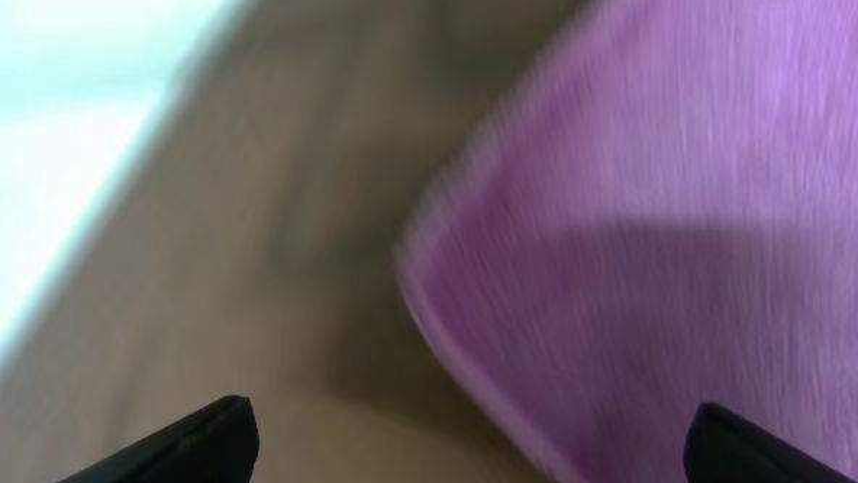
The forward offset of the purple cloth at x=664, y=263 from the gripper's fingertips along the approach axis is 3.0 cm.
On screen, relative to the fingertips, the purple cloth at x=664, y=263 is higher.
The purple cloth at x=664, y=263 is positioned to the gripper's right.
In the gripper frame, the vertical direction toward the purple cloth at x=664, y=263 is up.
